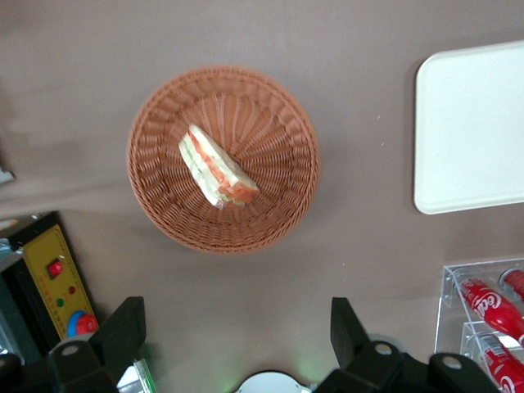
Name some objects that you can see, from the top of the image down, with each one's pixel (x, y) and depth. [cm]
brown wicker basket: [258, 122], 50.6 cm
white plastic tray: [469, 137], 53.0 cm
sandwich: [221, 180], 42.4 cm
black and yellow machine: [45, 301], 49.4 cm
red soda bottle: [498, 312], 51.0 cm
clear plastic organizer: [458, 326], 66.1 cm
red soda bottle: [504, 368], 50.9 cm

